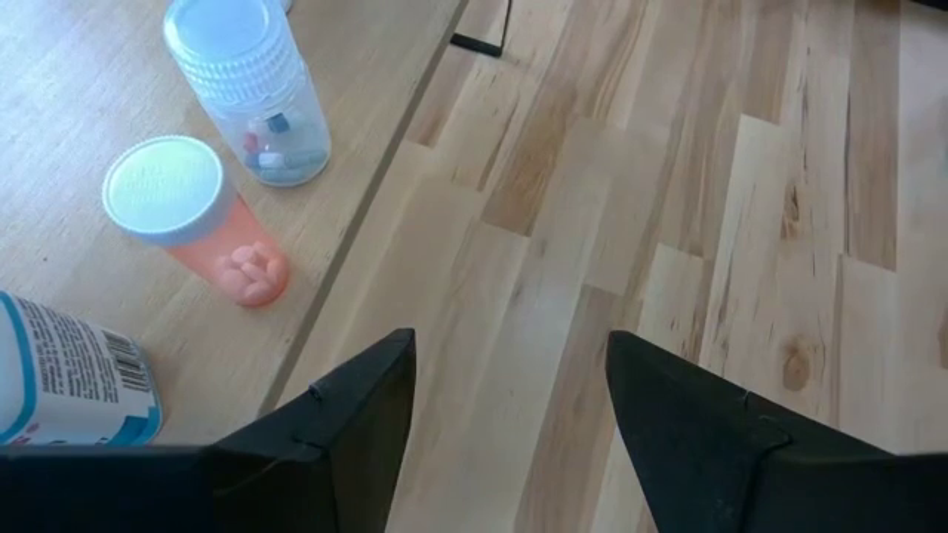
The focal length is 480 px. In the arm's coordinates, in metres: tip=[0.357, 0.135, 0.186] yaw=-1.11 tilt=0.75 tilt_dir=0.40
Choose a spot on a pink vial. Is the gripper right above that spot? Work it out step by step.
Pink vial: at (172, 202)
Spot straight below the gripper: (476, 431)
Error right in the image ≈ -0.082 m
Error up in the image ≈ 0.033 m
Image right, in the arm's axes = (cos(yaw), sin(yaw)) = (cos(-1.11), sin(-1.11)) = (0.445, -0.896)
Image up, in the arm's axes = (-sin(yaw), cos(yaw)) = (0.896, 0.445)
Move = error right × image right + error up × image up = -0.082 × (0.445, -0.896) + 0.033 × (0.896, 0.445) = (-0.007, 0.088) m
Goal = tip + move = (0.357, 0.135) + (-0.007, 0.088) = (0.350, 0.223) m
Length of the move = √((-0.007)² + 0.088²) = 0.088 m
Lined up (within 0.02 m)? 0.088 ≥ 0.02, so no
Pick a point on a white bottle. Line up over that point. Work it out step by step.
White bottle: at (77, 385)
Spot straight below the gripper: (476, 431)
Error right in the image ≈ -0.105 m
Error up in the image ≈ -0.007 m, ignoring height (the point only appears above the landing spot because of the viewpoint)
Image right, in the arm's axes = (cos(yaw), sin(yaw)) = (cos(-1.11), sin(-1.11)) = (0.445, -0.896)
Image up, in the arm's axes = (-sin(yaw), cos(yaw)) = (0.896, 0.445)
Move = error right × image right + error up × image up = -0.105 × (0.445, -0.896) + (-0.007) × (0.896, 0.445) = (-0.053, 0.091) m
Goal = tip + move = (0.357, 0.135) + (-0.053, 0.091) = (0.304, 0.226) m
Length of the move = √((-0.053)² + 0.091²) = 0.105 m
Already lined up (within 0.02 m)? 0.105 ≥ 0.02, so no
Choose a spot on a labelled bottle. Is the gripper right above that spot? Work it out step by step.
Labelled bottle: at (228, 37)
Spot straight below the gripper: (476, 431)
Error right in the image ≈ -0.079 m
Error up in the image ≈ 0.085 m
Image right, in the arm's axes = (cos(yaw), sin(yaw)) = (cos(-1.11), sin(-1.11)) = (0.445, -0.896)
Image up, in the arm's axes = (-sin(yaw), cos(yaw)) = (0.896, 0.445)
Move = error right × image right + error up × image up = -0.079 × (0.445, -0.896) + 0.085 × (0.896, 0.445) = (0.041, 0.109) m
Goal = tip + move = (0.357, 0.135) + (0.041, 0.109) = (0.398, 0.244) m
Length of the move = √(0.041² + 0.109²) = 0.116 m
Lined up (within 0.02 m)? 0.116 ≥ 0.02, so no
